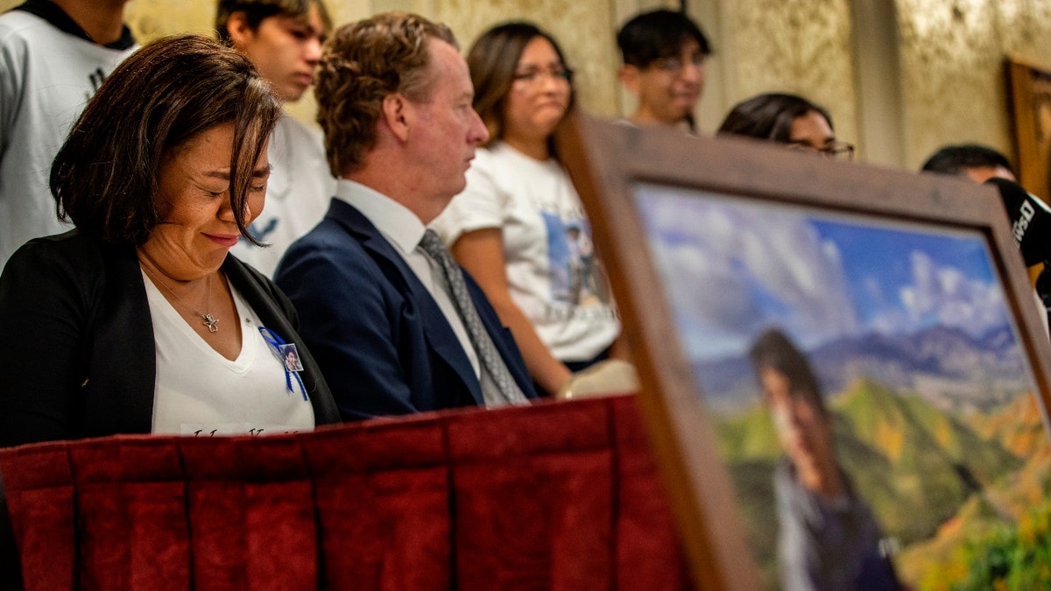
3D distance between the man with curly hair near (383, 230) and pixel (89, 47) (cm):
61.7
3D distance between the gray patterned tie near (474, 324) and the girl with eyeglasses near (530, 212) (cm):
68.1
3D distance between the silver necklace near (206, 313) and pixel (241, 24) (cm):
109.1
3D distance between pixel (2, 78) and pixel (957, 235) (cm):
167.6
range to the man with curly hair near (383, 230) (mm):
3157
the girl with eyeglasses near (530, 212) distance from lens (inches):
149.3
